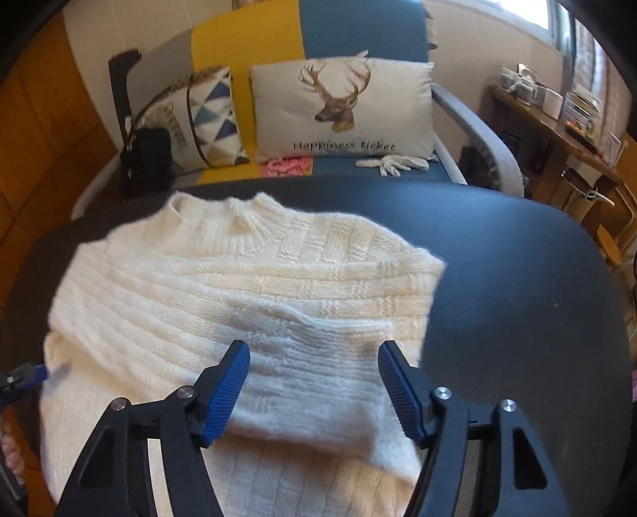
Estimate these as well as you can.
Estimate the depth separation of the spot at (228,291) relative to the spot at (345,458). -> Approximately 73 mm.
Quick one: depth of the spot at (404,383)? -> Approximately 78 mm.
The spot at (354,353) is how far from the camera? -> Approximately 140 mm.
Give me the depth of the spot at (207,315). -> Approximately 171 mm.
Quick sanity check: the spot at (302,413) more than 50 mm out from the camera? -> Yes.
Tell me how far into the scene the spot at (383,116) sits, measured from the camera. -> Approximately 524 mm.
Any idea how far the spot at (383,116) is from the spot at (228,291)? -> Approximately 599 mm.
